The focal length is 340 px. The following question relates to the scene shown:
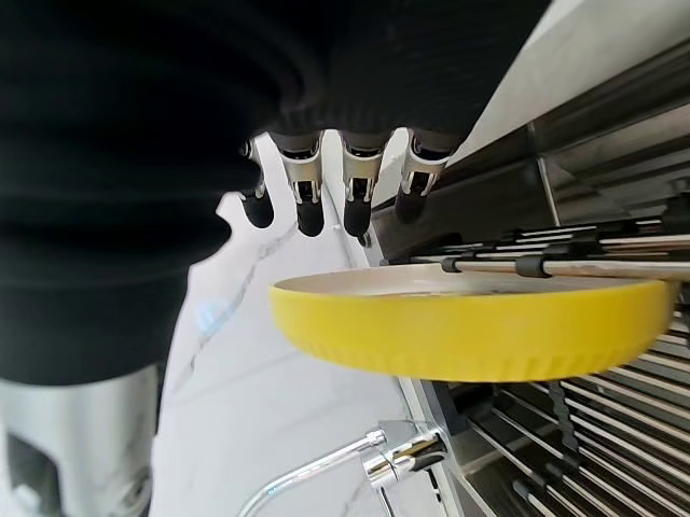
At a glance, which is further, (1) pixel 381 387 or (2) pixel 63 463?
(1) pixel 381 387

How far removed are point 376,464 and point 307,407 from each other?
0.449 feet

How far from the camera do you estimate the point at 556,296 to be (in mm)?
107

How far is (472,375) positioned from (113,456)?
102mm

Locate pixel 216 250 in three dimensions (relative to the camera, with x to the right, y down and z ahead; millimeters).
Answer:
(-23, -5, 68)

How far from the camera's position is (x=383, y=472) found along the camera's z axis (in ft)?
1.264

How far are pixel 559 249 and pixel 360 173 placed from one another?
11.2 cm

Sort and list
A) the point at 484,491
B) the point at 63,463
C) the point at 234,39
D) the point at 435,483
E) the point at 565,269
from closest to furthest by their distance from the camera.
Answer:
the point at 234,39 → the point at 63,463 → the point at 565,269 → the point at 484,491 → the point at 435,483

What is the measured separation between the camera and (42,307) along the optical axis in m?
0.054

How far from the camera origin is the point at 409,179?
13.3 centimetres

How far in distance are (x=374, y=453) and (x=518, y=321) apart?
365 millimetres

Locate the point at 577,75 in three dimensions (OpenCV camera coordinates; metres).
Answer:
(0.103, -0.084, 0.141)

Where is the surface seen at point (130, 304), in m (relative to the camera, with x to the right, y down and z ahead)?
(-0.034, 0.005, 0.058)

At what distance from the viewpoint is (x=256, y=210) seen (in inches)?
6.10

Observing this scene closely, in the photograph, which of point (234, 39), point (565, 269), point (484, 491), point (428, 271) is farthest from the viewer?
point (484, 491)

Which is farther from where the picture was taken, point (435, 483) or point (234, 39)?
point (435, 483)

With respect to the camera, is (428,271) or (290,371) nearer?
(428,271)

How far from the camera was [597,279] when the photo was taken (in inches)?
5.50

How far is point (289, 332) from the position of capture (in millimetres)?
158

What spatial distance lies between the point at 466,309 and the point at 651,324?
63mm

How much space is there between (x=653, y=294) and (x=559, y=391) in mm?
232

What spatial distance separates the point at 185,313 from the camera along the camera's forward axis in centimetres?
45.9

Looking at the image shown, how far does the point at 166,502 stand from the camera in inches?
18.73
